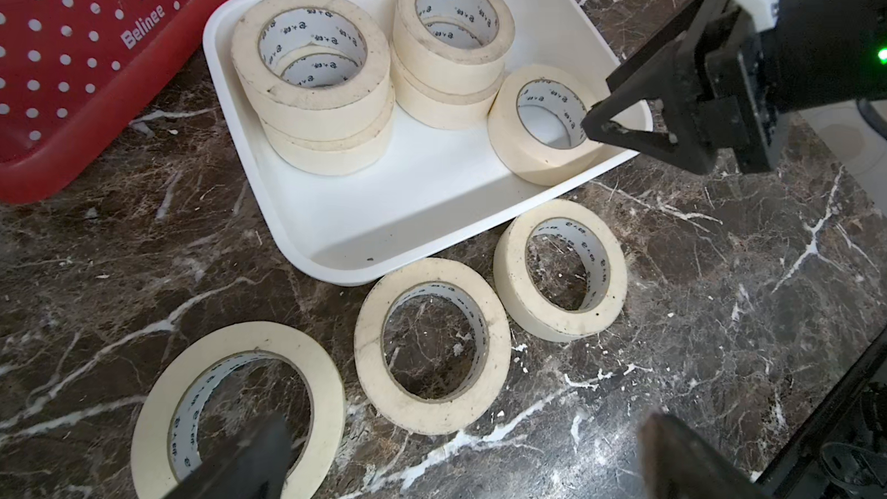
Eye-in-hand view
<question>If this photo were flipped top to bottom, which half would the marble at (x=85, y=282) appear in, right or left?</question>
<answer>Left</answer>
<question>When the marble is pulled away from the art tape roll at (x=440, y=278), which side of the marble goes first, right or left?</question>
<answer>Left</answer>
